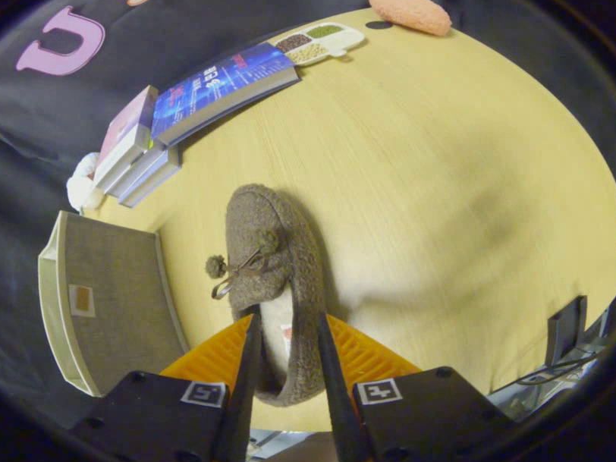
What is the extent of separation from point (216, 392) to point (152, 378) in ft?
0.086

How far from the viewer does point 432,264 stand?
0.208 m

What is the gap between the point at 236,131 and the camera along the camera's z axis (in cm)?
34.0

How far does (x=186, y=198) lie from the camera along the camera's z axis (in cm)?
35.0

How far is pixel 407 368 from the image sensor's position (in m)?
0.083

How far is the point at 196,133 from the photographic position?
0.380m

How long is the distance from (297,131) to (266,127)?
0.178 feet

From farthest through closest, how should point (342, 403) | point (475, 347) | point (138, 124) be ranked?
point (138, 124)
point (475, 347)
point (342, 403)

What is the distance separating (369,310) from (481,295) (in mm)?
111

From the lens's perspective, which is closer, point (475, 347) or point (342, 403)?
point (342, 403)

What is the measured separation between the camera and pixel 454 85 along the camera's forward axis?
0.222 meters

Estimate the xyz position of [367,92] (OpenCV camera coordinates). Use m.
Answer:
(0.080, -0.204, 0.269)

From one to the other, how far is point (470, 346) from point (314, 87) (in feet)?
1.352

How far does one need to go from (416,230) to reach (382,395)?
0.612 feet

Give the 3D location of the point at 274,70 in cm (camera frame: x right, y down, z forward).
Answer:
(-4.6, -27.6, 29.5)

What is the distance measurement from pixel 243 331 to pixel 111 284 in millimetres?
213

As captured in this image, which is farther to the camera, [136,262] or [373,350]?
[136,262]

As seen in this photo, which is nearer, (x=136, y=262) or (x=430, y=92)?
(x=430, y=92)

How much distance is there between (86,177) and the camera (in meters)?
0.416

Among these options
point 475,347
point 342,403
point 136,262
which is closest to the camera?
point 342,403

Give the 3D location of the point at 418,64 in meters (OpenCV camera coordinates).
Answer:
(0.163, -0.269, 0.249)

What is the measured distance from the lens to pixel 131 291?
0.244 meters

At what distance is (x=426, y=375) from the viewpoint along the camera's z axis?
0.223 ft
